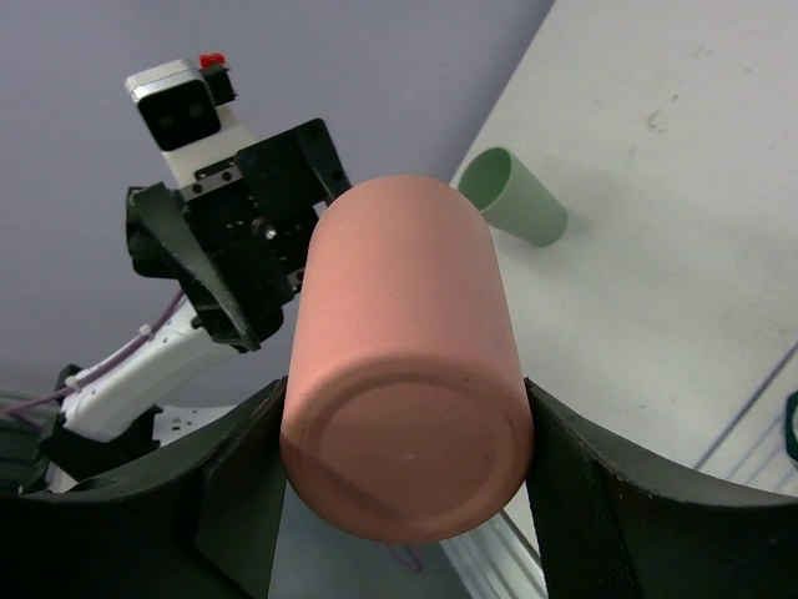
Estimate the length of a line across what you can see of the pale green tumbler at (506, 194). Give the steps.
True span: about 14.3 cm
Edge pixels: (472, 160), (553, 241)
Apparent span = sqrt((553 - 472)^2 + (241 - 160)^2) = 115 px
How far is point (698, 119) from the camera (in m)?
0.521
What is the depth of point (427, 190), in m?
0.161
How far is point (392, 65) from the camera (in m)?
0.737
